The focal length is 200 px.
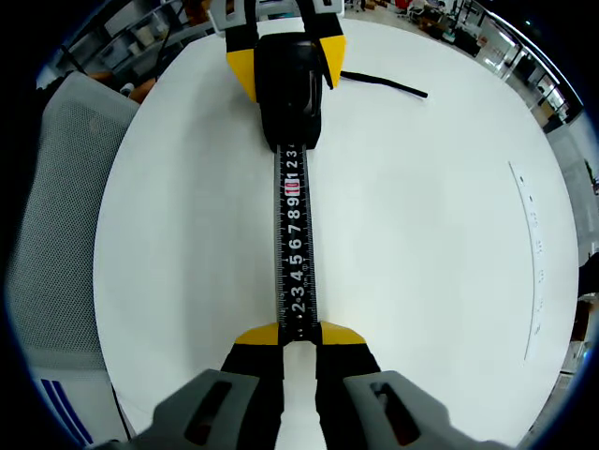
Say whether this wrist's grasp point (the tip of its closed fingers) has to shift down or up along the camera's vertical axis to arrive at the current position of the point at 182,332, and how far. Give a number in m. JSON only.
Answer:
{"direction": "down", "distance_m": 0.020}

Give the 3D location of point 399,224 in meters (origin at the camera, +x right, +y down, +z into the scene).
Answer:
(0.075, -0.006, 0.139)

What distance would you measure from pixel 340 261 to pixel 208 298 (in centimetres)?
10.2

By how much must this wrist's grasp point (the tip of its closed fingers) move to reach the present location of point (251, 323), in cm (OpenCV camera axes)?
(-4.0, 0.4, 0.1)

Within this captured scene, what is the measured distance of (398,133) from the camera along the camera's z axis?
0.159m

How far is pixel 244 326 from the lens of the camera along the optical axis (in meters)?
0.127

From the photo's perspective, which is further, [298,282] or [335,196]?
[335,196]

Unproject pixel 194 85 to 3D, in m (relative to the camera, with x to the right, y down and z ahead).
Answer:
(-0.155, -0.212, 0.197)

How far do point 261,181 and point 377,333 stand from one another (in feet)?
0.476

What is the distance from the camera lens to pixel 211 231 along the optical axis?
14.4 centimetres

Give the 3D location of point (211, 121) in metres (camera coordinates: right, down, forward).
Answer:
(-0.097, -0.118, 0.173)

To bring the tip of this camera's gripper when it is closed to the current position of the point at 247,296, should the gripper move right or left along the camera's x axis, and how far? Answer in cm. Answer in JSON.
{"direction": "left", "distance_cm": 4.2}

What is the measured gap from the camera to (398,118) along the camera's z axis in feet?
0.537

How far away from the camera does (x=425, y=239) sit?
0.135 m

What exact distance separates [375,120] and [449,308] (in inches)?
7.28

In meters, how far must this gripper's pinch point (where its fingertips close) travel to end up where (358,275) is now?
0.048

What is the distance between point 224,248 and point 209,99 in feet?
0.615

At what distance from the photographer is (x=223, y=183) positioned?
6.03 inches

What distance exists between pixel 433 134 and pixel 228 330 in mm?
266

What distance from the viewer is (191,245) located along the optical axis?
142 millimetres

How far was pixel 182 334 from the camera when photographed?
0.125m

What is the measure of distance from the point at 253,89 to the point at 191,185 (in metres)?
0.098

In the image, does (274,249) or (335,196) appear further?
(335,196)

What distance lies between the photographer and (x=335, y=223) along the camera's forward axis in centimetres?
14.1

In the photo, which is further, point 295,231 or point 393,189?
point 393,189
